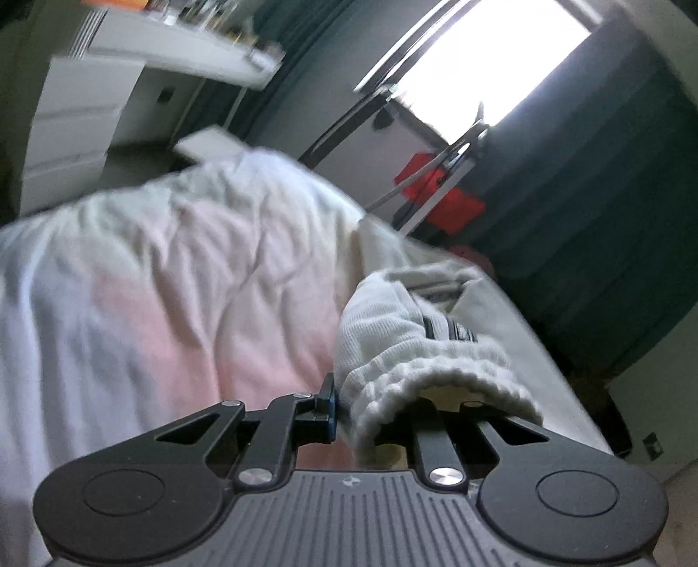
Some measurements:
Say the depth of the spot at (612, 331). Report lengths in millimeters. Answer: 1525 millimeters.
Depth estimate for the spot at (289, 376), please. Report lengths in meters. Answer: Around 0.294 meters.
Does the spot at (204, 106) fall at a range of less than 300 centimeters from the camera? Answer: Yep.
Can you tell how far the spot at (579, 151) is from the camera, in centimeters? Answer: It's roughly 122.1 centimeters from the lens.
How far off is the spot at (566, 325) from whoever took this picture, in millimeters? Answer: It's about 1587 millimeters away.
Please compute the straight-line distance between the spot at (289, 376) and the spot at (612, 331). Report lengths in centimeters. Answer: They're about 206.3 centimeters apart.
